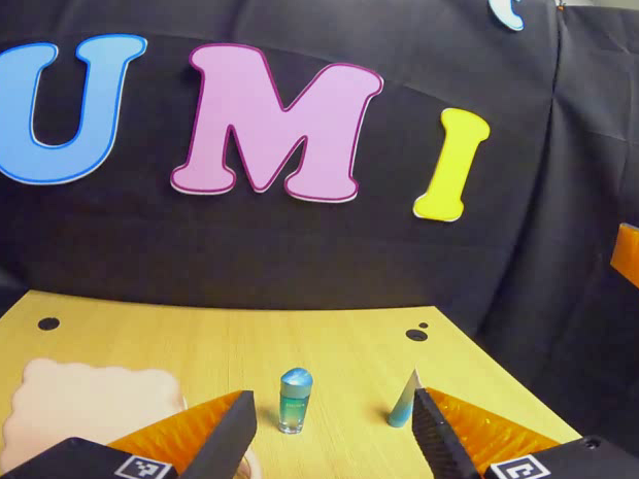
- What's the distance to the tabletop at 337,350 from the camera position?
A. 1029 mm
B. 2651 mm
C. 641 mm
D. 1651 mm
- C. 641 mm
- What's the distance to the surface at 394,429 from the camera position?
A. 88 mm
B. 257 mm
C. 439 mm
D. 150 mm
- C. 439 mm
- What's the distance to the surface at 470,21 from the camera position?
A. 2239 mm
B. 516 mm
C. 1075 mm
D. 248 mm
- B. 516 mm
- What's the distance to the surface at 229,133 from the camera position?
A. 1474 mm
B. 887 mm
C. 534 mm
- C. 534 mm
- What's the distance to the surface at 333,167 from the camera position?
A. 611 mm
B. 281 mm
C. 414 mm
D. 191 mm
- A. 611 mm
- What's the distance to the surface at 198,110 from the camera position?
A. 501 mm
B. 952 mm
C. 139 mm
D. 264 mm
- A. 501 mm
